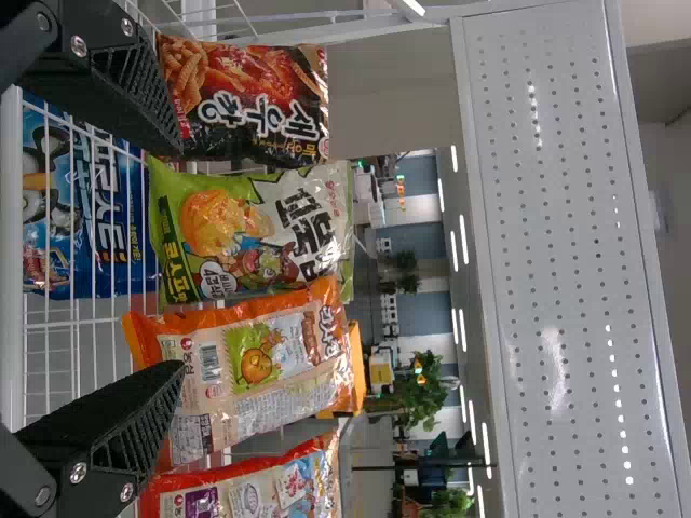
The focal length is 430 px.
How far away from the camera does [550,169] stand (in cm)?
48.0

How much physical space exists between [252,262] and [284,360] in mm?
108

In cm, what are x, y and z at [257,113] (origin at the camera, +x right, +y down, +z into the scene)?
(-10.2, -15.8, 46.9)

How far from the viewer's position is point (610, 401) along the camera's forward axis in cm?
44.9

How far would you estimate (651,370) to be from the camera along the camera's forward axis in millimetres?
447

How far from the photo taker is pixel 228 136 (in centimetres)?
46.6

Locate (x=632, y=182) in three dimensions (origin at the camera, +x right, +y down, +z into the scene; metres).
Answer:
(0.313, -0.082, 0.468)

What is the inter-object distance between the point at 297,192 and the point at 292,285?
4.10 inches

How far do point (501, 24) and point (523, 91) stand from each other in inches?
3.48

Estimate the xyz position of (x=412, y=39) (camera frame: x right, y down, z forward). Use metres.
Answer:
(0.255, -0.887, 1.723)

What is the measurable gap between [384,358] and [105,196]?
25.951 ft

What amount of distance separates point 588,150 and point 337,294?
1.076ft

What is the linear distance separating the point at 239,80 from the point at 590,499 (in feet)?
1.919

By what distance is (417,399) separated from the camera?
7.813 m

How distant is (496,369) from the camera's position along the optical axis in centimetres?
47.0

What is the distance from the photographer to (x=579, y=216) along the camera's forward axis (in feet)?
1.548

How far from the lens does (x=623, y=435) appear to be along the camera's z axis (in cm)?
44.5

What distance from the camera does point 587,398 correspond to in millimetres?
453

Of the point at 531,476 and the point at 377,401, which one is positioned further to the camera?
the point at 377,401

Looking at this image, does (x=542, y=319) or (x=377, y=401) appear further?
(x=377, y=401)
